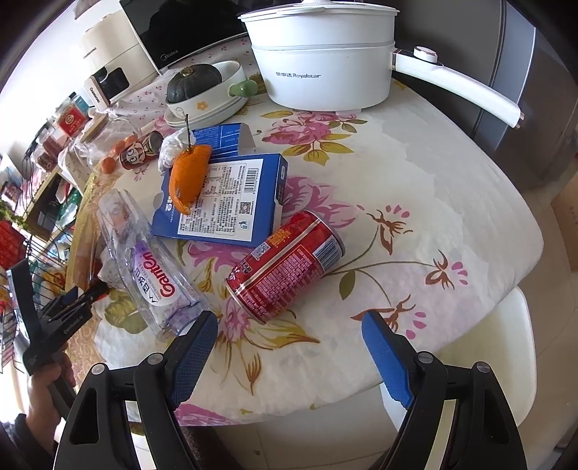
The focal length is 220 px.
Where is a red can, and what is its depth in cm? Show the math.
Position in the image: (298, 255)
Opposite edges: (240, 305), (329, 226)
Span in pixels = sqrt((329 - 240)^2 + (305 - 226)^2) = 119 px
Physical span ≈ 8.4 cm
Distance from the camera = focal length * physical span / span in pixels = 220 * 8.4 / 119 = 15.5 cm
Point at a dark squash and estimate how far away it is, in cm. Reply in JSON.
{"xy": [195, 78], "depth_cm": 25.3}
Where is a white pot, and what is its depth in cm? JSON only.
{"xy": [311, 65], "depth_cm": 20.3}
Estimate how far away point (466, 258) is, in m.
0.171
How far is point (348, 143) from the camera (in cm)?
25.4
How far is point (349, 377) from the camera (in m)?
0.156
